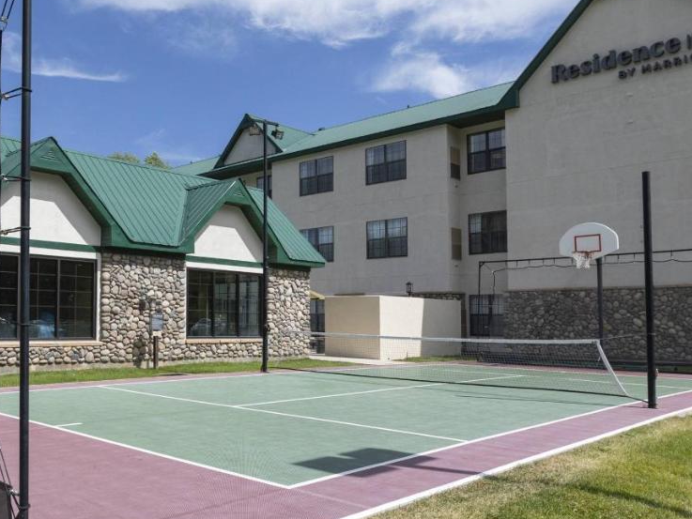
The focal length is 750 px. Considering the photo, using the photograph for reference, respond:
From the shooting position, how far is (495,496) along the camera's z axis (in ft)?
23.1

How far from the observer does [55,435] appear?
10237mm

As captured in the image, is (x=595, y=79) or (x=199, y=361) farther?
(x=595, y=79)

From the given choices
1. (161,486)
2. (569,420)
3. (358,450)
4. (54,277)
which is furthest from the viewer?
(54,277)

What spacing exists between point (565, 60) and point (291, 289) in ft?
45.0

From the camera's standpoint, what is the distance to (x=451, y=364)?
86.4 feet

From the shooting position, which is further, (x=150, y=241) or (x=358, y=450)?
(x=150, y=241)

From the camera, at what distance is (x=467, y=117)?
32074mm

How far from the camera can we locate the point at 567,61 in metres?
29.1

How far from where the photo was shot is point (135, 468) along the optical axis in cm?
812

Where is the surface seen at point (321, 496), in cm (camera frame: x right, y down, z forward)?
(-23, 220, 704)

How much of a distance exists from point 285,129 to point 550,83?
16638 mm

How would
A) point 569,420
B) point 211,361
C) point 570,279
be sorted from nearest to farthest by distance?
point 569,420
point 211,361
point 570,279

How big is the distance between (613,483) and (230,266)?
1872 cm

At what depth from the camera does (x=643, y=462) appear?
28.5ft

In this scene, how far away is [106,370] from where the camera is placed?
20717 millimetres

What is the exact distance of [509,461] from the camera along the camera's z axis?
8700 millimetres

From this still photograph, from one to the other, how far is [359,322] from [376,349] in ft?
4.29

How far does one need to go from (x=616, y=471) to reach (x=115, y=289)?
16474mm

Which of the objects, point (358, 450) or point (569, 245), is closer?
point (358, 450)

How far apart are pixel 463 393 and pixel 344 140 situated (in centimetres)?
2186

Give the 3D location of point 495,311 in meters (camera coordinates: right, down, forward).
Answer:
(6.26, 2.16, 32.13)

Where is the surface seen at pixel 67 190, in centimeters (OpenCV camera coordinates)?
(-784, -195, 2058)
